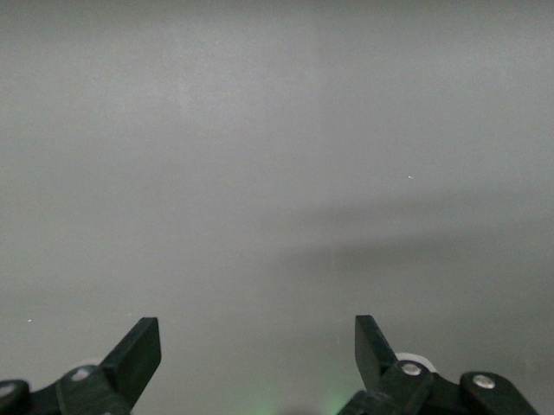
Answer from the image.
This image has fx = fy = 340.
Question: Say the depth of the point at (216, 368).
(A) 635 mm
(B) 1168 mm
Answer: (A)

Question: The point at (80, 219): more than 1200 mm from the lens or not?
(A) Yes
(B) No
Answer: (B)

Question: Tell me the distance between the camera and the point at (34, 134).
(A) 535 mm
(B) 871 mm
(C) 1417 mm
Answer: (A)

